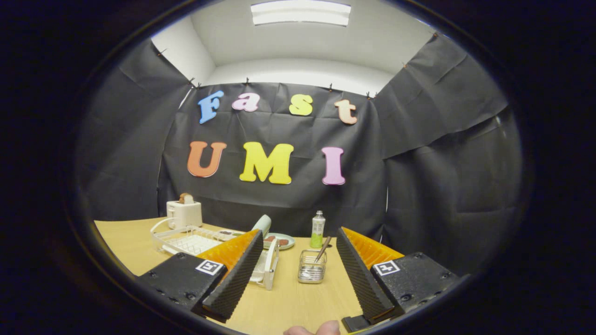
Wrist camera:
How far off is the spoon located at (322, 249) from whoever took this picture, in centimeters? Approximately 38.5 centimeters.
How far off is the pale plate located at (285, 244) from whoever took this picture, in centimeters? Approximately 61.1 centimeters.
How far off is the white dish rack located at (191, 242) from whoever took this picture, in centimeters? Approximately 40.7 centimeters.
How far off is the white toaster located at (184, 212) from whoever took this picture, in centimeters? Approximately 51.6 centimeters.
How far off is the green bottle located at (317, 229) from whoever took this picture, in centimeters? Approximately 63.3 centimeters.
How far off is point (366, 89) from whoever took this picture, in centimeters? Approximately 129.5 centimeters.
